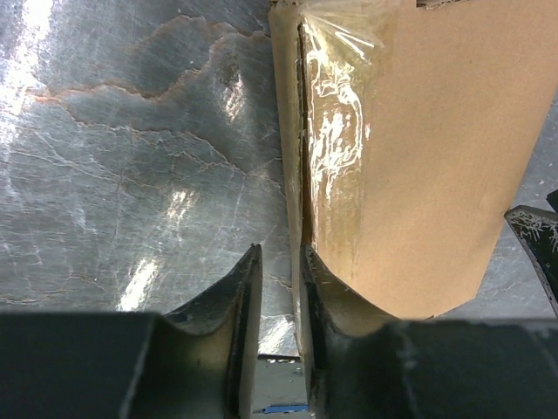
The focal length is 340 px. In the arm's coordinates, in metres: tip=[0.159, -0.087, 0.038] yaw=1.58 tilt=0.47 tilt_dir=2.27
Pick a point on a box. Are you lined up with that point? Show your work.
Box: pixel (415, 102)
Where the gripper would land: (256, 215)
Error right in the image: about 0.067 m
Error up in the image: about 0.057 m
Image right, in the arm's axes = (cos(yaw), sin(yaw)) = (cos(1.58), sin(1.58)) = (-0.009, 1.000)
Image up, in the arm's axes = (-sin(yaw), cos(yaw)) = (-1.000, -0.009)
Move = error right * image right + error up * image up = 0.067 * (-0.009, 1.000) + 0.057 * (-1.000, -0.009) = (-0.058, 0.066) m
Goal = tip + move = (0.159, -0.087) + (-0.058, 0.066) = (0.101, -0.021) m
Distance to move = sqrt((-0.058)^2 + 0.066^2) = 0.088 m
Lined up (within 0.02 m)? 0.088 >= 0.02, so no
